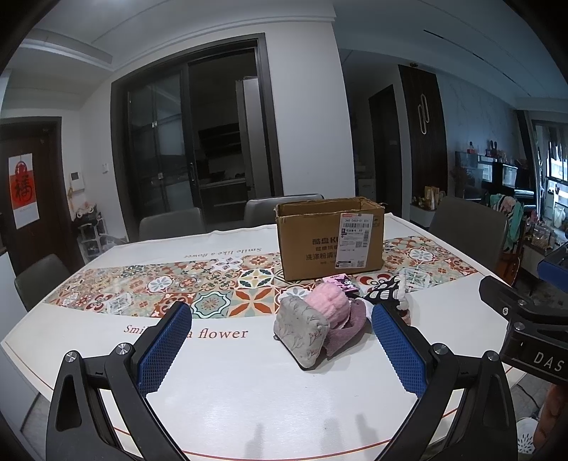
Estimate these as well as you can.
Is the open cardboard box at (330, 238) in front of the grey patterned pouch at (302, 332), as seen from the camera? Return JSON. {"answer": false}
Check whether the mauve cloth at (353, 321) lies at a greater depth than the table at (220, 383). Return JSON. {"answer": true}
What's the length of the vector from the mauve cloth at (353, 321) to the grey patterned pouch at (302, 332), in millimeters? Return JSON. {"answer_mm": 80}
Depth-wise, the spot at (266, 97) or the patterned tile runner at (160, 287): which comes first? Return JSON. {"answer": "patterned tile runner at (160, 287)"}
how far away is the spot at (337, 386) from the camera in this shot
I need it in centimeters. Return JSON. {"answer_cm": 22.5}
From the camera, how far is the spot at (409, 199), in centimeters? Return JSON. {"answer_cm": 248.6}
